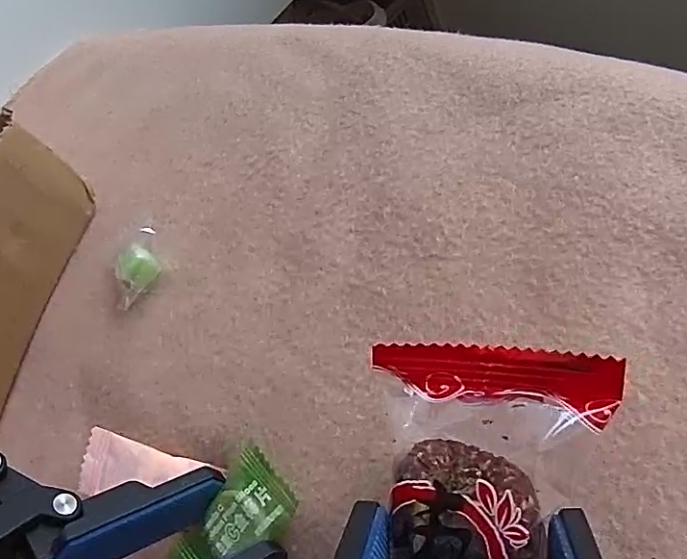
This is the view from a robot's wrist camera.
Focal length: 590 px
[request] From the camera, how far is point column 543, row 476, in mm? A rough figure will do.
[reply] 106 millimetres.
[request] How far is point column 204, row 351 from me, looking through this camera, in mm? A rough figure will do.
[reply] 189 millimetres.
[request] I need to know which is nearer the camera, point column 53, row 64 or point column 364, row 538.
[reply] Point column 364, row 538.
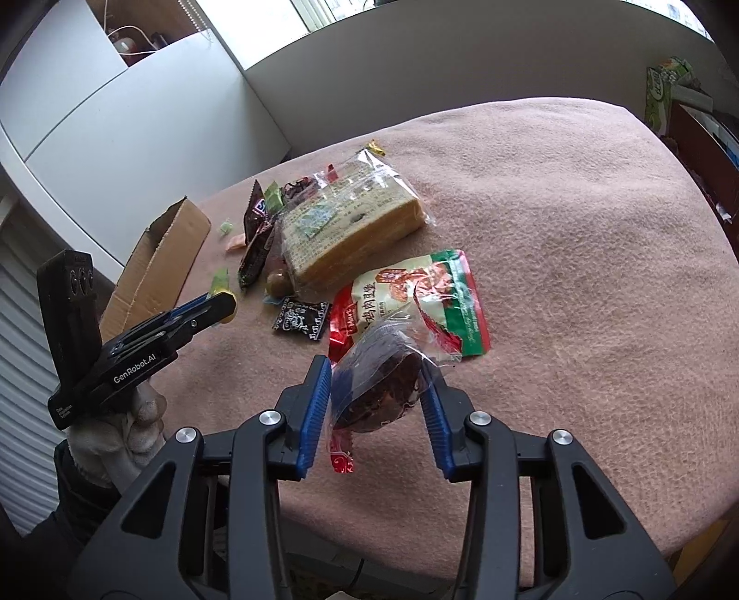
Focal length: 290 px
[request] From the camera, how far is point column 133, row 280, in mm? A rough figure will do.
[reply] 370 millimetres.
[request] How far is point column 458, row 232 from me, looking through this camera, in mm? A rough figure will do.
[reply] 195 millimetres.
[request] I need to know which is nearer the camera, point column 422, row 76 or point column 393, row 226.
[reply] Point column 393, row 226.
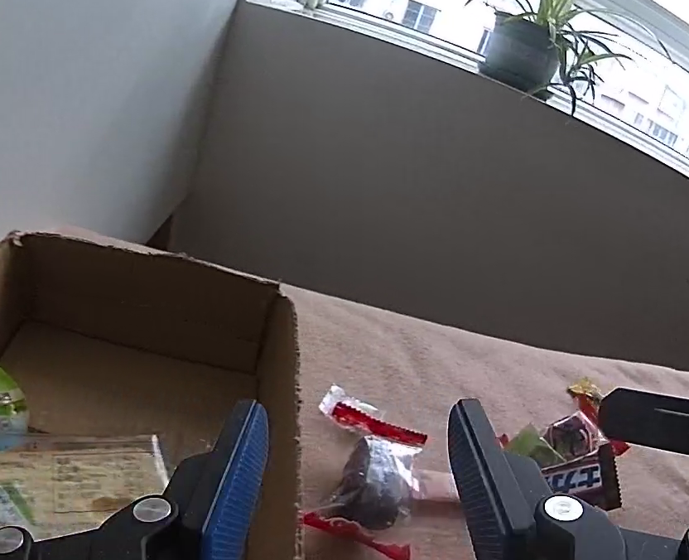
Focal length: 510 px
[request] From the camera, how far is point column 252, row 171, in mm? A rough figure will do.
[reply] 777 millimetres.
[request] How far is point column 561, row 223 from me, looking through this camera, in mm? A rough figure will do.
[reply] 796 millimetres.
[request] I need to know which is nearer the camera, point column 394, row 436 or point column 235, row 235.
[reply] Point column 394, row 436.
